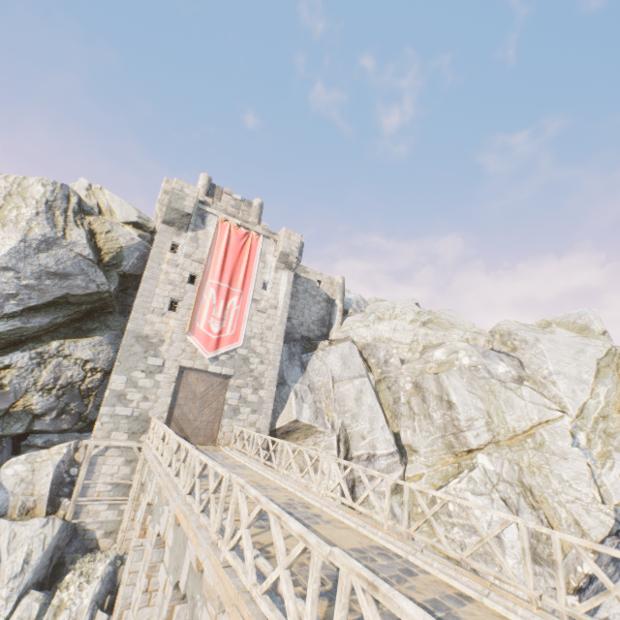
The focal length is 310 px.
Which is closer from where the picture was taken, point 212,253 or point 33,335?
point 33,335

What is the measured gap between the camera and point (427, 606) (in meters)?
4.63

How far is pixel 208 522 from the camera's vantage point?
19.5ft

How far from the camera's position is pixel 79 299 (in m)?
16.4

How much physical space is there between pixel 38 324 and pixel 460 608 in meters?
18.8

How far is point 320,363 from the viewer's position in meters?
23.5

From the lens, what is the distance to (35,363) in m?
14.5

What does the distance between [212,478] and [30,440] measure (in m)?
14.2

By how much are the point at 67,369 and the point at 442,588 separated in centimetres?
1768

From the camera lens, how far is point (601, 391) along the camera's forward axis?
18.1m

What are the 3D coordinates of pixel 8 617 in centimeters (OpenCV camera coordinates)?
(-1056, 1077, 1085)

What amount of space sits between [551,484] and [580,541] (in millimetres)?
14996

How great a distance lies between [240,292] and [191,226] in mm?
4980

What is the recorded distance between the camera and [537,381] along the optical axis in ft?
65.6

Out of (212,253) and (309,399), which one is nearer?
(212,253)

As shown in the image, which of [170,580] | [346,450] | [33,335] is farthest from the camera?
[346,450]

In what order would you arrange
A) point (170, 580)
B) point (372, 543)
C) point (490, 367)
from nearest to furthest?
point (372, 543) < point (170, 580) < point (490, 367)

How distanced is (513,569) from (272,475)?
40.1 feet

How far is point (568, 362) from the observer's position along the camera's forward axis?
20.0 metres

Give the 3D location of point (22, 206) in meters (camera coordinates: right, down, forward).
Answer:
(-14.43, -5.18, 15.57)

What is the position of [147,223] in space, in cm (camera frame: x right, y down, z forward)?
(-1127, -602, 2153)

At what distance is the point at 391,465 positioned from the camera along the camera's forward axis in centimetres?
1912

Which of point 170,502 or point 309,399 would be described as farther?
point 309,399
